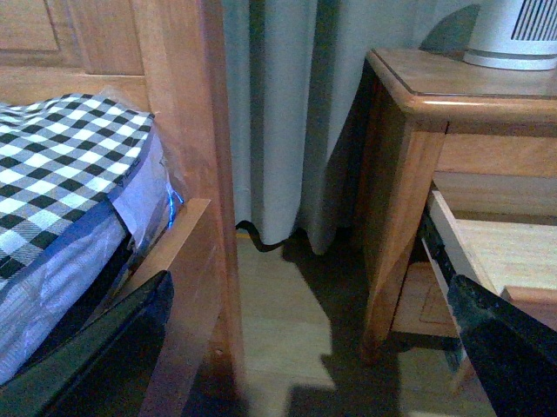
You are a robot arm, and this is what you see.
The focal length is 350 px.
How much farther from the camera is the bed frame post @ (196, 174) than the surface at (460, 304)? Around 25.5 cm.
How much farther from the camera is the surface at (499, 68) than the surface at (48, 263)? Around 33.3 cm.
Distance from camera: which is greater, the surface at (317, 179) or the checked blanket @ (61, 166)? The surface at (317, 179).
